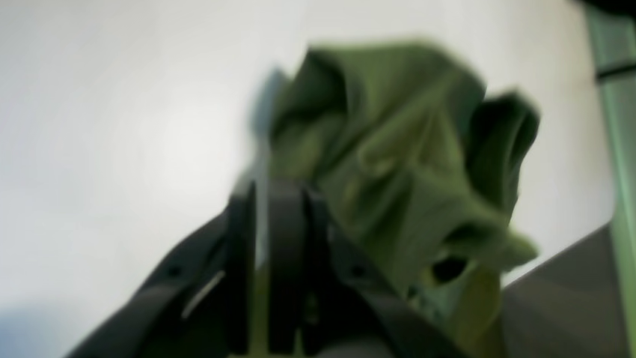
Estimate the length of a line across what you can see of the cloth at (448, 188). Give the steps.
Actual size ≈ 13.2 cm
Edge pixels: (301, 67), (533, 257)
Size in the image = √((533 - 301)² + (257 - 67)²) = 300 px
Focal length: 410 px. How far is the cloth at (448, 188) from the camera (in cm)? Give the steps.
Depth = focal length × actual size / size in the image = 410 × 13.2 / 300 = 18.0 cm
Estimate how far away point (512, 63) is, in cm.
38.4
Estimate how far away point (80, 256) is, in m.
0.163
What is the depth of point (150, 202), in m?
0.179
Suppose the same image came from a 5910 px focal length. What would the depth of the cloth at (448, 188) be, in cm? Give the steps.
Depth = focal length × actual size / size in the image = 5910 × 13.2 / 300 = 260.0 cm
